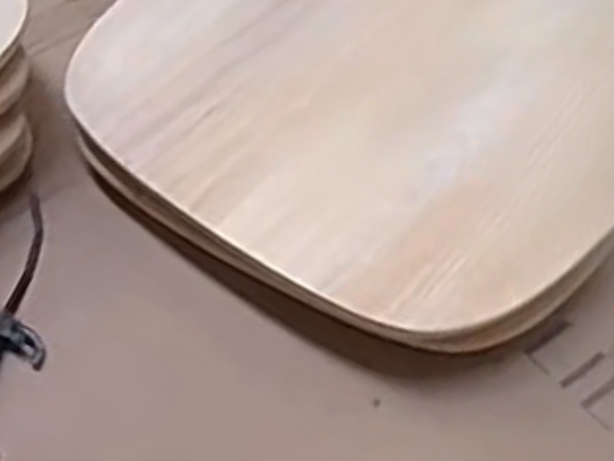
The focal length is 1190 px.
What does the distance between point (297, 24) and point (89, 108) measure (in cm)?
18.5

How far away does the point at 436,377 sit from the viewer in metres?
0.834

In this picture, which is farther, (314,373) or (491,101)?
(491,101)

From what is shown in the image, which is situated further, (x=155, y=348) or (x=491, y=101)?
(x=491, y=101)

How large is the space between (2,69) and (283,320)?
274mm

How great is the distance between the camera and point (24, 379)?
2.671 feet

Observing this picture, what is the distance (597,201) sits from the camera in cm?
85.8

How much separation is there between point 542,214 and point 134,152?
0.299m

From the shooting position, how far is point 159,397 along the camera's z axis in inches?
31.82

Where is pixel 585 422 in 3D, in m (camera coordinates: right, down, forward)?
(0.190, 0.131, 0.816)

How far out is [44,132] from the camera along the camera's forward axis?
0.917 m

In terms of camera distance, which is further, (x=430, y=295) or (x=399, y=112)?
(x=399, y=112)

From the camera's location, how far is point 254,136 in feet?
2.914

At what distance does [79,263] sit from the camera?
0.869 m

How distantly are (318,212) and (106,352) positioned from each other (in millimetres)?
178

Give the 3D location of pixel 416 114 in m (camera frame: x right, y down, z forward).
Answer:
(0.084, -0.088, 0.906)

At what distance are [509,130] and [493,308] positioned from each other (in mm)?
161

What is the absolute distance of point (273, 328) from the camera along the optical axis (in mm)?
842

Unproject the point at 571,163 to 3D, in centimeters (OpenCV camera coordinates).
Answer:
(19.5, -4.9, 87.7)

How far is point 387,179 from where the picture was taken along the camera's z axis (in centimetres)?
86.8

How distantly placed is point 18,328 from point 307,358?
20.3 centimetres
